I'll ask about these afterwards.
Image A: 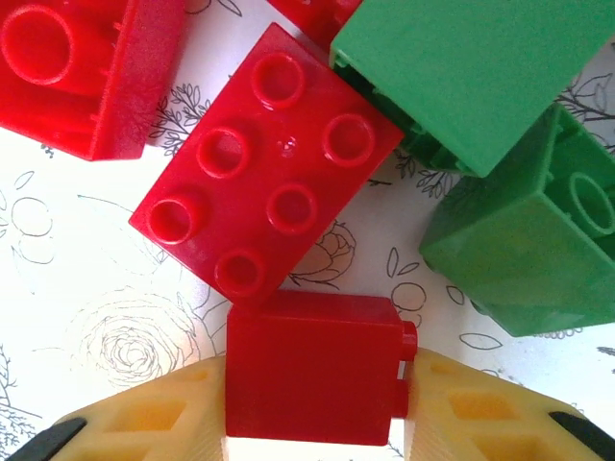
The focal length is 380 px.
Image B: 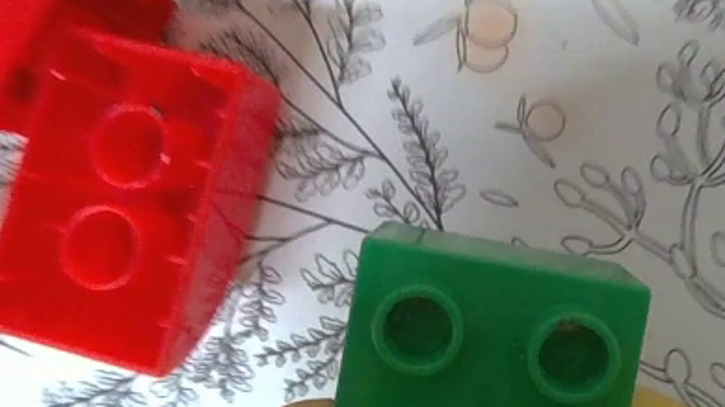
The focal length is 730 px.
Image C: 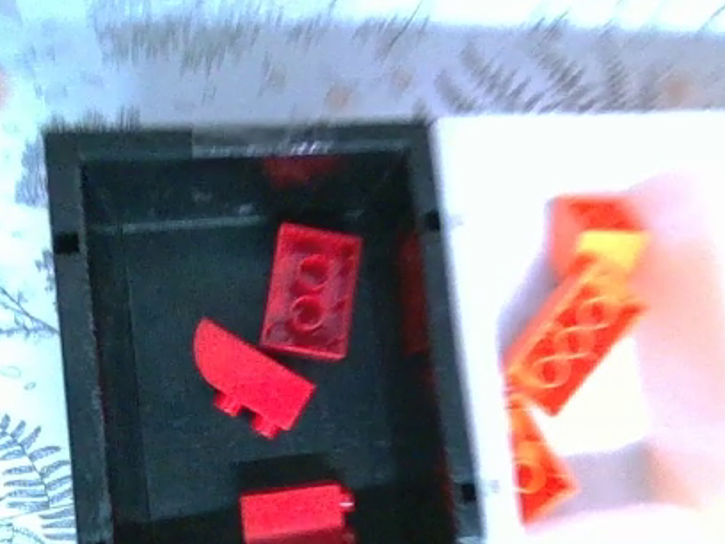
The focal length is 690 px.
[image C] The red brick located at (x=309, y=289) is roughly 3.4 centimeters across.
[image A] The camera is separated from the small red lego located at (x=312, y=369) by 8.0 centimeters.
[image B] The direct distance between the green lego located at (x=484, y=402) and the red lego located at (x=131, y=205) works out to 6.7 centimeters.
